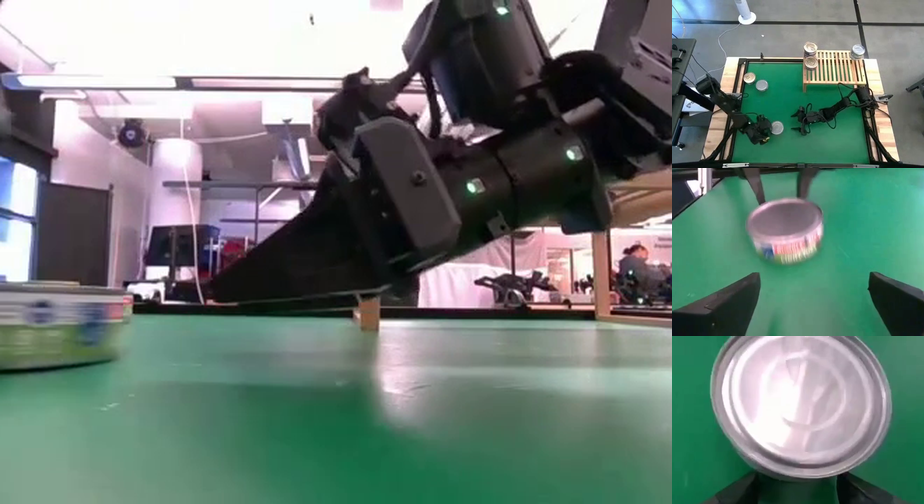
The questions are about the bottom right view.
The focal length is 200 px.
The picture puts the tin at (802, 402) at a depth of 80 mm.
